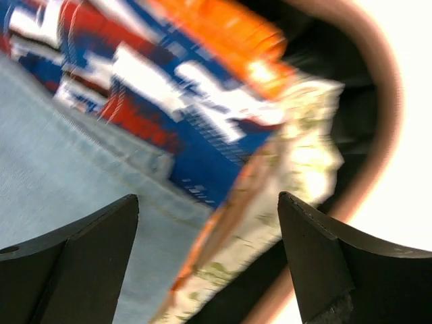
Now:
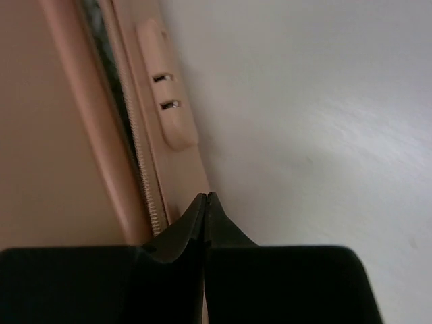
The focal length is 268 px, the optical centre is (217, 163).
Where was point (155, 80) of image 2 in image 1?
out of view
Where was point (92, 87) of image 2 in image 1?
out of view
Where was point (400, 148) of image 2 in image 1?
out of view
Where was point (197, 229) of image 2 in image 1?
on the gripper
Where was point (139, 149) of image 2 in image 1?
out of view
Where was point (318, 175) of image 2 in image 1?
out of view
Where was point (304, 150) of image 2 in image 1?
out of view
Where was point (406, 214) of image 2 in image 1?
out of view
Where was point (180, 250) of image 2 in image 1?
on the gripper
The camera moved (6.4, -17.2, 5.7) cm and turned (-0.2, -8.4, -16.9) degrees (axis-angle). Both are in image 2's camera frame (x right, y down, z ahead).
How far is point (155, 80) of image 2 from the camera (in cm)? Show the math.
In image 1: out of view, so can't triangulate
Estimated depth ≈ 16.3 cm
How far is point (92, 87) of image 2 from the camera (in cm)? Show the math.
In image 1: out of view, so can't triangulate
Estimated depth ≈ 15.0 cm
